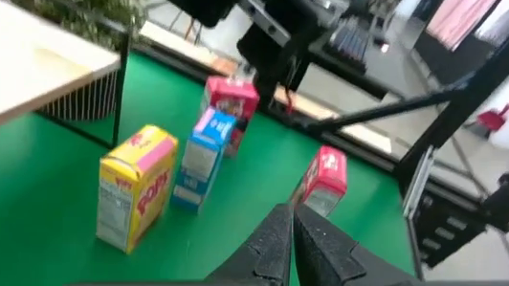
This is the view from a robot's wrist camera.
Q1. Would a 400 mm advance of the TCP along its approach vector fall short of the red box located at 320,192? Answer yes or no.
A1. no

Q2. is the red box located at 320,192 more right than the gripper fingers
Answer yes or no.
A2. yes

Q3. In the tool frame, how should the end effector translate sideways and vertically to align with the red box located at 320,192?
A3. 59 mm to the right, 113 mm down

